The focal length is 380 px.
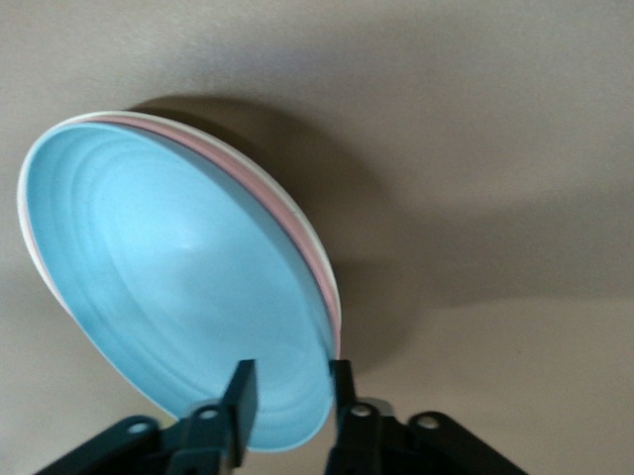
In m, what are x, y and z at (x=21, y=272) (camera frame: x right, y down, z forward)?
(-0.236, 0.027, 0.301)

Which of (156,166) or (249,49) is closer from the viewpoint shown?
(249,49)

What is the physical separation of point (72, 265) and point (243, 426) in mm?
156

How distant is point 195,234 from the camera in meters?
0.21

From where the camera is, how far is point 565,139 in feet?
0.50

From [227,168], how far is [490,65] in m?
0.11

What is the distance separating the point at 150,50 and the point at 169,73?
0.50 inches

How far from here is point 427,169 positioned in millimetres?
173

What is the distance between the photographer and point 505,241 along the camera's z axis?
0.18 metres

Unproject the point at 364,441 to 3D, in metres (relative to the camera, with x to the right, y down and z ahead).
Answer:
(0.011, 0.052, 0.098)

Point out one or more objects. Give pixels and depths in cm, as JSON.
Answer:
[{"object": "blue plate", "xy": [169, 287], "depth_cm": 23.5}, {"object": "pink plate", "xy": [298, 231], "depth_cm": 15.4}]

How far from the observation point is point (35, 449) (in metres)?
0.51

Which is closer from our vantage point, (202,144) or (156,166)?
(202,144)

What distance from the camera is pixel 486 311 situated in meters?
0.20

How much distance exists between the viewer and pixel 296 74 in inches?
6.59

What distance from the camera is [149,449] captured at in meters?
0.10

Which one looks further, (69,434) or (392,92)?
(69,434)

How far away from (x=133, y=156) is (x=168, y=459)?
14.0 cm
